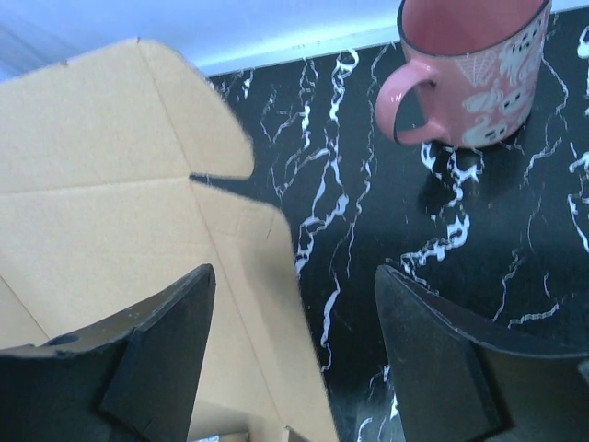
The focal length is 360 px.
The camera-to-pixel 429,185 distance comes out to 0.312 m.
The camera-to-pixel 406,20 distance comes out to 0.239 m.
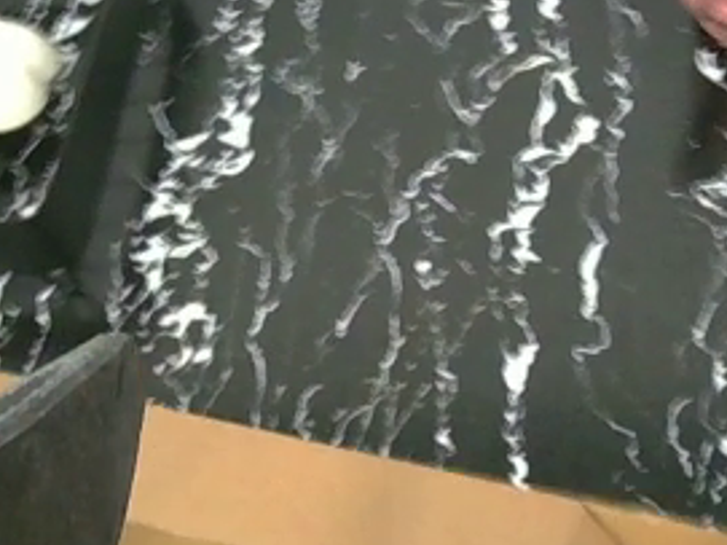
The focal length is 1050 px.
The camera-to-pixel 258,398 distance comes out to 0.566 m.
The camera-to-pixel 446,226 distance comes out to 0.599 m.
